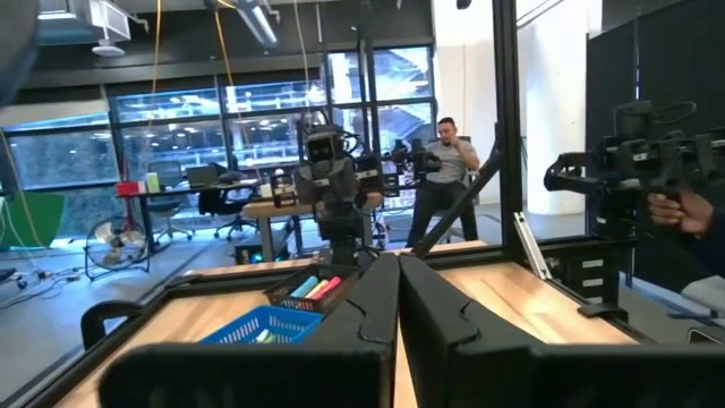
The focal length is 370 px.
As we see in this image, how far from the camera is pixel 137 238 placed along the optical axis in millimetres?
4037

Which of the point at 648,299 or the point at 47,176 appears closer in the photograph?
the point at 648,299

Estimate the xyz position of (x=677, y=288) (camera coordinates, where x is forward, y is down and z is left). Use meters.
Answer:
(2.114, 0.471, -1.823)

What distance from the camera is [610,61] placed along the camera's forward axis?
238.9 centimetres

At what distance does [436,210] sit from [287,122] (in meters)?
2.42

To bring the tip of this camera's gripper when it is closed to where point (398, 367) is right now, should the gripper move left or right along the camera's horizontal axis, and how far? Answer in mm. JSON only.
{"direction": "right", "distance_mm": 31}

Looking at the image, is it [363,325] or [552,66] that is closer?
[363,325]

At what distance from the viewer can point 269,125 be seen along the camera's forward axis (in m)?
4.43

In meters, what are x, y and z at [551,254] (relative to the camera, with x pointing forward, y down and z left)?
(0.778, 0.100, -0.397)

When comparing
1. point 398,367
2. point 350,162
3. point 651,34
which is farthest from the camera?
point 651,34

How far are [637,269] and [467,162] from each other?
1.34 meters

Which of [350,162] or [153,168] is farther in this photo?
[153,168]

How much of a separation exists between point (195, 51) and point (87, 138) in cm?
170.9

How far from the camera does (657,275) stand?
2247 mm

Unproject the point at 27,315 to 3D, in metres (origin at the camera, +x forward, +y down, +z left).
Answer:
(2.975, 0.885, 2.759)

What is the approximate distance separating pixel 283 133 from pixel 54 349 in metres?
2.96

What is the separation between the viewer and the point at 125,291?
327.9cm

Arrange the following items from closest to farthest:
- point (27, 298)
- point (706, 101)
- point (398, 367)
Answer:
1. point (398, 367)
2. point (706, 101)
3. point (27, 298)

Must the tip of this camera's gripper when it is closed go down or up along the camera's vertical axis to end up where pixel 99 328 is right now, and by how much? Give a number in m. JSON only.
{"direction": "down", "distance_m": 0.188}

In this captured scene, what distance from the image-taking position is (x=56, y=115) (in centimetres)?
435.0

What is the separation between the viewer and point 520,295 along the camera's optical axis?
623 millimetres

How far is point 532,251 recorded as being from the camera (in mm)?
713

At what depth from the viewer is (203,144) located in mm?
4434

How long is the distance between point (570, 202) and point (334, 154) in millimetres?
3792

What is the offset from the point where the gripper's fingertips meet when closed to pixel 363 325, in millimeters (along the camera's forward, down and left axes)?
(-46, 2, 10)

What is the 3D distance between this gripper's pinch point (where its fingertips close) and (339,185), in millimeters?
466

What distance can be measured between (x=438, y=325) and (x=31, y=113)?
595.2cm
